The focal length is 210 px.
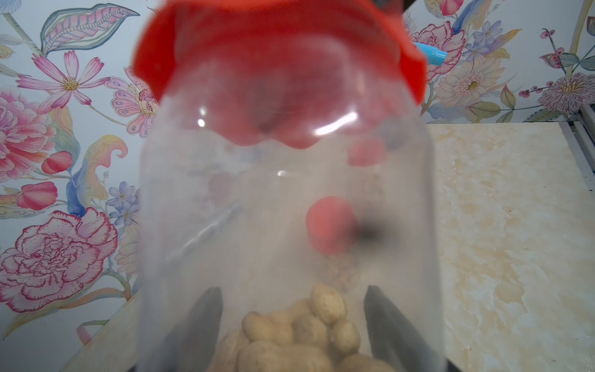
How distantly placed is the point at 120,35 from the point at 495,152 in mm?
780

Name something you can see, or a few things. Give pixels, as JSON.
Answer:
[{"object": "clear jar", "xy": [283, 199]}]

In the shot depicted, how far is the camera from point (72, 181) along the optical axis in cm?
35.2

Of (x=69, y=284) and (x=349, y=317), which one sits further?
(x=69, y=284)

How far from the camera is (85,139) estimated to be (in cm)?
35.9

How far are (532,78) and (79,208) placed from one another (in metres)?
0.987

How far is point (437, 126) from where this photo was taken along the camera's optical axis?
0.574m

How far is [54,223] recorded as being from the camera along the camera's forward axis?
0.340 m

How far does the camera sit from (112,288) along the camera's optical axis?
0.413m

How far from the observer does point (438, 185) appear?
1.399ft

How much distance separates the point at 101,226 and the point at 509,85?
0.957 metres

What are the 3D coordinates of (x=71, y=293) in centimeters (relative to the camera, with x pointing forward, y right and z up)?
(36.6, -39.3, -18.6)

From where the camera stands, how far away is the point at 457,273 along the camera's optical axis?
0.992 ft

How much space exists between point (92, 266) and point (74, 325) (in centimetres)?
9.9

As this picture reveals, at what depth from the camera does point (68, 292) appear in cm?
36.4

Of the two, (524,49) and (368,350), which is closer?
(368,350)

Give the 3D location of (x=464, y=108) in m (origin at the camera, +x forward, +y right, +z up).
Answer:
(0.590, 0.481, 0.192)

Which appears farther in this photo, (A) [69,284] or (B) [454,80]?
(B) [454,80]
